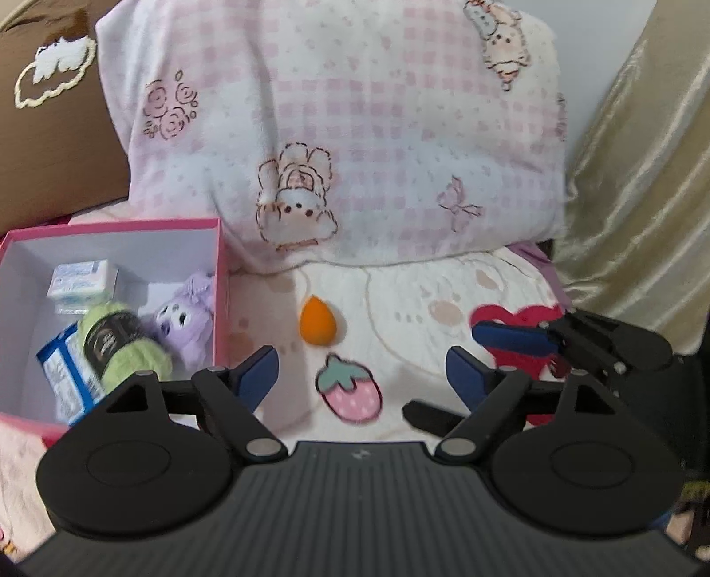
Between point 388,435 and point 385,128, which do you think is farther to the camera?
point 385,128

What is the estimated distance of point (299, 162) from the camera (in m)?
0.329

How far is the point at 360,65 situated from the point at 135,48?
245mm

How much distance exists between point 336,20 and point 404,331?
1.142 feet

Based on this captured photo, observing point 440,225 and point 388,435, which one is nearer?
point 388,435

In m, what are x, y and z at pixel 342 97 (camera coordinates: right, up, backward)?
(-0.017, 0.185, -0.308)

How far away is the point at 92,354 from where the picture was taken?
20.9cm

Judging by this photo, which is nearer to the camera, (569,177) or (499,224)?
(499,224)

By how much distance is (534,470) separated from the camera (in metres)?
0.049

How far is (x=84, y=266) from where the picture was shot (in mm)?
260

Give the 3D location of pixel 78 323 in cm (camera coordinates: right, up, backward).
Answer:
(-26.2, -4.4, -22.4)

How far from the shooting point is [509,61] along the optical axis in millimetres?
328

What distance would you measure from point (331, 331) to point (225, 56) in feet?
0.970

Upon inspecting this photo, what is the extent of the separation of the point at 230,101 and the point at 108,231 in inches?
6.90

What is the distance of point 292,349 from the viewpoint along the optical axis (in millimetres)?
329

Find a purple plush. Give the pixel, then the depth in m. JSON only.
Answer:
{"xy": [187, 324], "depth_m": 0.272}

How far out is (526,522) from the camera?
3.8cm

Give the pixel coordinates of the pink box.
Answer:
[222,283]

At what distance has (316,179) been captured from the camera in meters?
0.339
